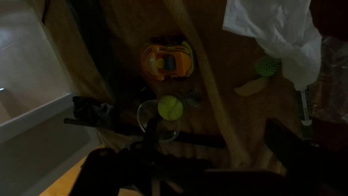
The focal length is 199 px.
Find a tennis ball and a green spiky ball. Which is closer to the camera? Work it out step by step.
Tennis ball: at (171, 107), depth ≈ 45.1 cm
Green spiky ball: at (267, 66), depth ≈ 35.0 cm
Comparison: 35.0 < 45.1
Answer: green spiky ball
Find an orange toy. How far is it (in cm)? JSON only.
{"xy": [168, 62], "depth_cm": 39.8}
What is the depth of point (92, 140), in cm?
184.7
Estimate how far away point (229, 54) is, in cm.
39.0
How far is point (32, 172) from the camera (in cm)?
134.4
